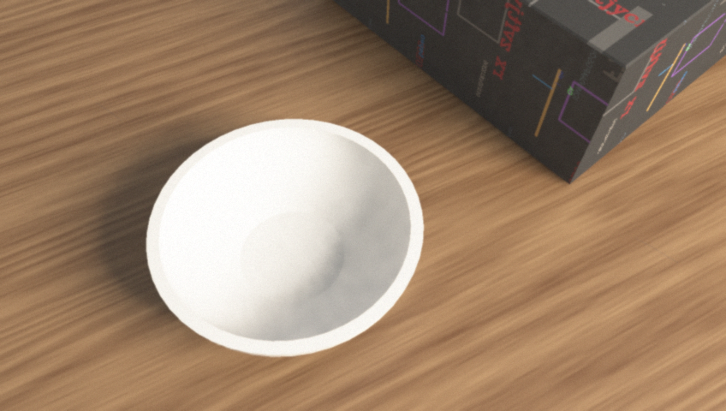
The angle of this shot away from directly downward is 34°.
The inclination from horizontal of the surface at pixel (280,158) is 44°.
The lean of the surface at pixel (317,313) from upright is 57°.
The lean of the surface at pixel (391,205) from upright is 38°.
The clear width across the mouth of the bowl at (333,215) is 0.10 m.
